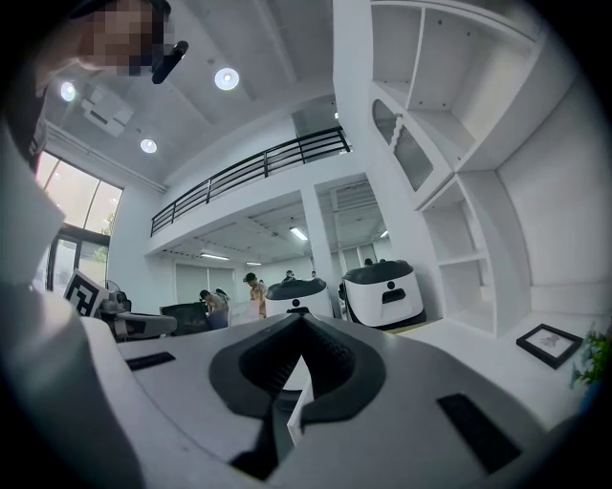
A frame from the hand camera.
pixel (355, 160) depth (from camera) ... 196.7 cm.
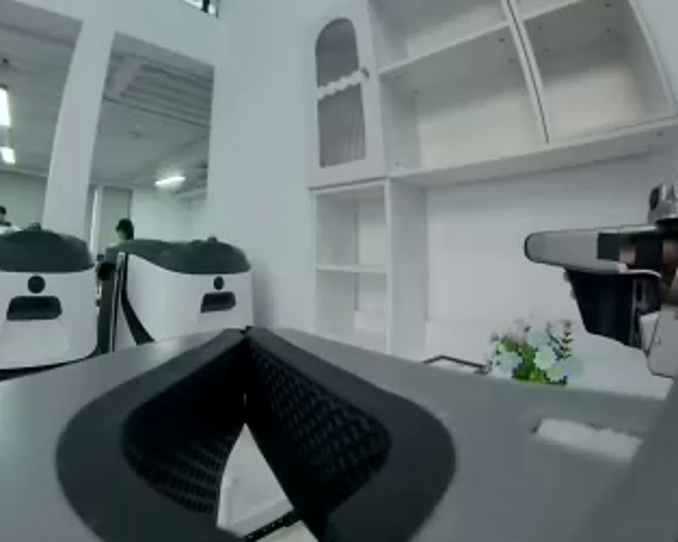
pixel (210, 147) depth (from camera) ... 194.7 cm.
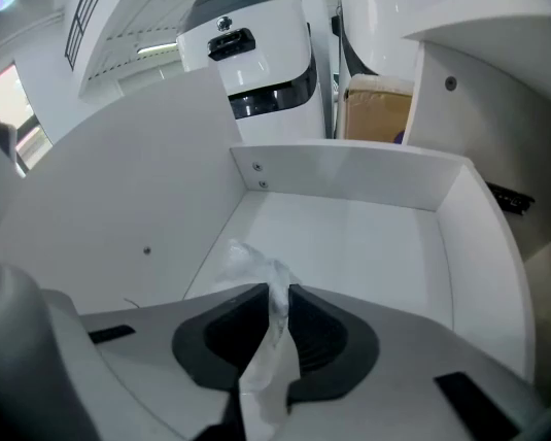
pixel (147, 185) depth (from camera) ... 10.8 cm.
